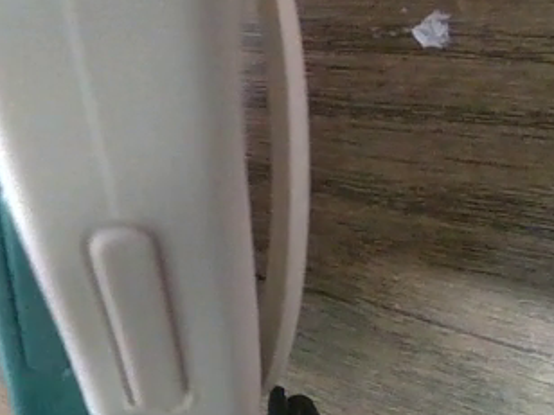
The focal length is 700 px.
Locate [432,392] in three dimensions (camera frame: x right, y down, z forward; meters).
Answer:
(0.027, 0.032, 0.123)

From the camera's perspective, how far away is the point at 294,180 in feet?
0.364

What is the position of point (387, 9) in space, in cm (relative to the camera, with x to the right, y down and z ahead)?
(1.6, -2.9, 10.3)

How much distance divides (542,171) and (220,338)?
0.205 feet

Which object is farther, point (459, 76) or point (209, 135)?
point (459, 76)

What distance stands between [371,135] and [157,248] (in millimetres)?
70

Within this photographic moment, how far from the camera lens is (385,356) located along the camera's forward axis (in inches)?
4.99

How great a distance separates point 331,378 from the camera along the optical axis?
137mm

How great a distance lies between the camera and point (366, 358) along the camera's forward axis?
5.10 inches

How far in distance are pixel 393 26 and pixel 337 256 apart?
42 mm

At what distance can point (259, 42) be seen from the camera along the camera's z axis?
11.4 cm

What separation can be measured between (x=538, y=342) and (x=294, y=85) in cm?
5.4

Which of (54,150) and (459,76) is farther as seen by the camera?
(459,76)

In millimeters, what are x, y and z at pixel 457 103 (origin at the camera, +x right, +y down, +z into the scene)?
(26, -15, 102)

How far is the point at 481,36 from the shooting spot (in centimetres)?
9.6

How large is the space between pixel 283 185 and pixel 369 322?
32 millimetres

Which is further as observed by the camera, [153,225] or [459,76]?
[459,76]

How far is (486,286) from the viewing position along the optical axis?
0.359 feet

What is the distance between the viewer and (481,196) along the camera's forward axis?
10.5 cm

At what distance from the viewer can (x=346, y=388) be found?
0.445ft
